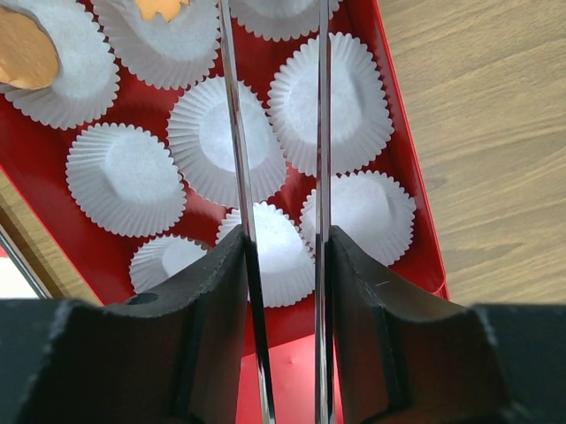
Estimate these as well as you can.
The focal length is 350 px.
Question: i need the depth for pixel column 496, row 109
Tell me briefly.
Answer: Around 23.1 cm.

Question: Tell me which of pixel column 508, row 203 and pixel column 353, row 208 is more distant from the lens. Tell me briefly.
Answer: That's pixel column 508, row 203.

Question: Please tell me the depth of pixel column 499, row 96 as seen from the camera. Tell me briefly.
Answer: Its depth is about 22.7 cm.

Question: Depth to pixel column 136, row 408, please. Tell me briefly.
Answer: Roughly 4.6 cm.

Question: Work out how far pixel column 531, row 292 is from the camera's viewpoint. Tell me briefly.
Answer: I'd say 29.2 cm.

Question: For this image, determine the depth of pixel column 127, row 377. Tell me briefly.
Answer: 4.3 cm from the camera.

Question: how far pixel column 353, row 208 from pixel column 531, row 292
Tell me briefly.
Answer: Close to 19.3 cm.

